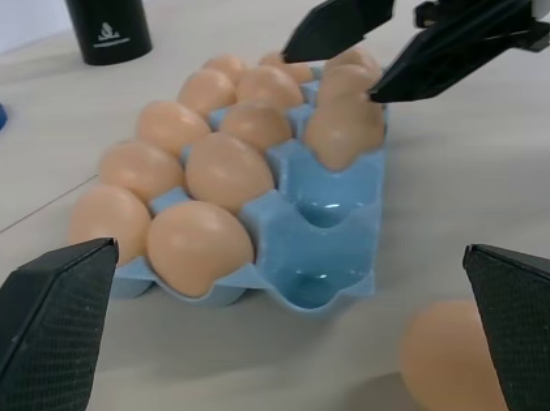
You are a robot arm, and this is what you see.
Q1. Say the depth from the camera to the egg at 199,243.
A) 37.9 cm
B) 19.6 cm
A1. B

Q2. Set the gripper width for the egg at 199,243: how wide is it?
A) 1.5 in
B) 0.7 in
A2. A

